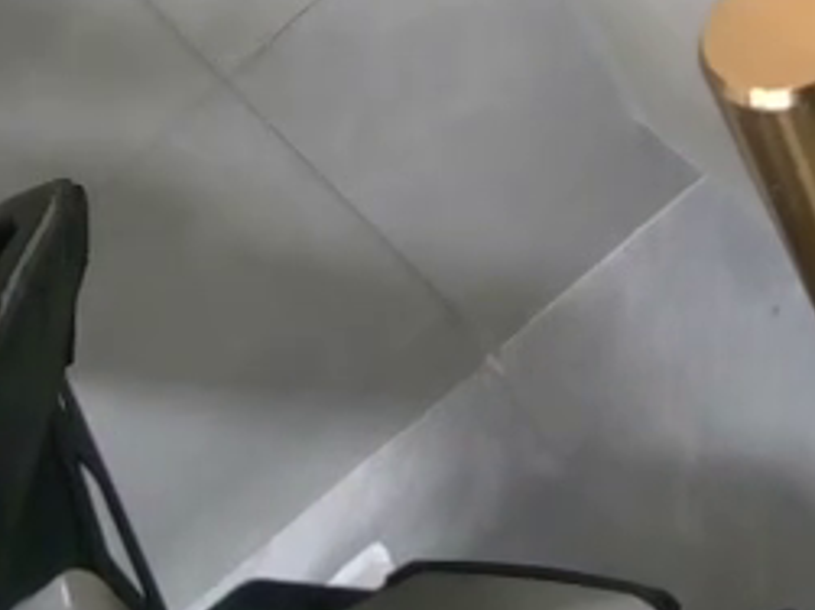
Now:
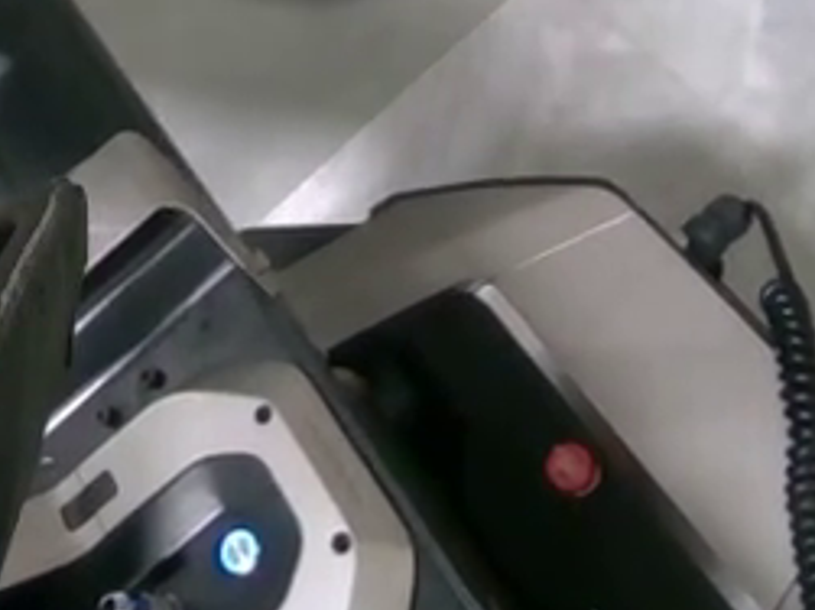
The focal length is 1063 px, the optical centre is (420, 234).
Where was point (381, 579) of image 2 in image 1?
out of view
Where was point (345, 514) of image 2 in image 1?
out of view
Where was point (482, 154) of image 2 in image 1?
[545, 489]
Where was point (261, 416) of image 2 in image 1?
out of view
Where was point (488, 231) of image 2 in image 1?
out of view
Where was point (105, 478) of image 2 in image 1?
out of view
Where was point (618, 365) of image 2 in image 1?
out of view
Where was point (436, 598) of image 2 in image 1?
out of view
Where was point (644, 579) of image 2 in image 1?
out of view
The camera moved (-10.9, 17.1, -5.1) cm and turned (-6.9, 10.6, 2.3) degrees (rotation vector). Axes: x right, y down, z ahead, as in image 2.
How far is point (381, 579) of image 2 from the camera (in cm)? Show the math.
Same point in image 1: out of view, so can't triangulate
Depth ~ 49.0 cm
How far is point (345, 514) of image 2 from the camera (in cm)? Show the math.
Same point in image 1: out of view, so can't triangulate
Depth ~ 50.2 cm
